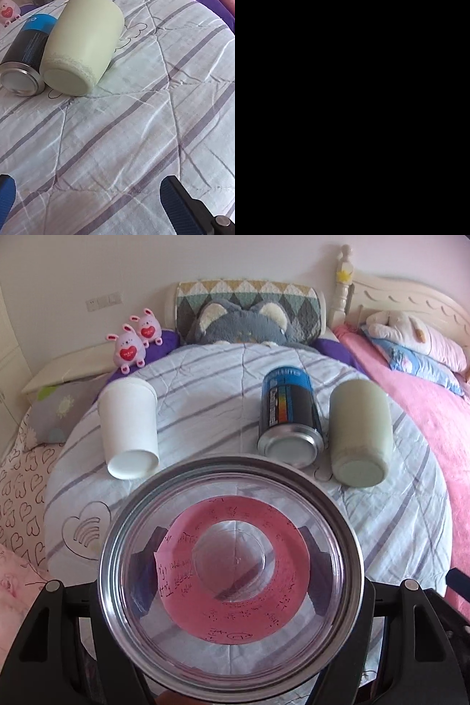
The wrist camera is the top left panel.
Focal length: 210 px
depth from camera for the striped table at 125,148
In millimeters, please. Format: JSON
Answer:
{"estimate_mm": 173}
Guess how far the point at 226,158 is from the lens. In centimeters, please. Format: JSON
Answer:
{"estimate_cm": 14.8}
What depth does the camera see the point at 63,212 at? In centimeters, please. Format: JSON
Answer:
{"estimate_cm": 15.4}
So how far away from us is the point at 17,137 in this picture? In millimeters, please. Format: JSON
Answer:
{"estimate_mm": 220}
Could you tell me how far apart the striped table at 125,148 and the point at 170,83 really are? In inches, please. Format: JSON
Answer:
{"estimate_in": 3.1}
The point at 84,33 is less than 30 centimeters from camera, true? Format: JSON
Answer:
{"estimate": true}
